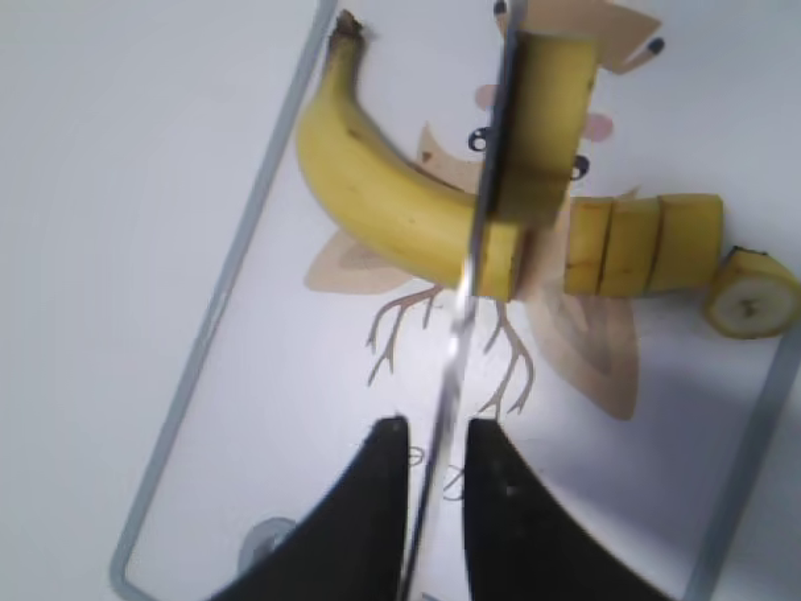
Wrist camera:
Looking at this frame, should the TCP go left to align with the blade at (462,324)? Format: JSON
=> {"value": false}
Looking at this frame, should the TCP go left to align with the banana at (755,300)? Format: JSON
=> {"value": false}
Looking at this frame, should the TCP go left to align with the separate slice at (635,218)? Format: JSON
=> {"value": false}
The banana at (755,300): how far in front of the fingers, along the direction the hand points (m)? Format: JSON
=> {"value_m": 0.095}
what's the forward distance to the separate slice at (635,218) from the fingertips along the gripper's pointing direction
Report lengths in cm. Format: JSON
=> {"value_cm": 9.8}
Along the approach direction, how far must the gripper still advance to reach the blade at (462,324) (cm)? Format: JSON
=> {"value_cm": 13.0}
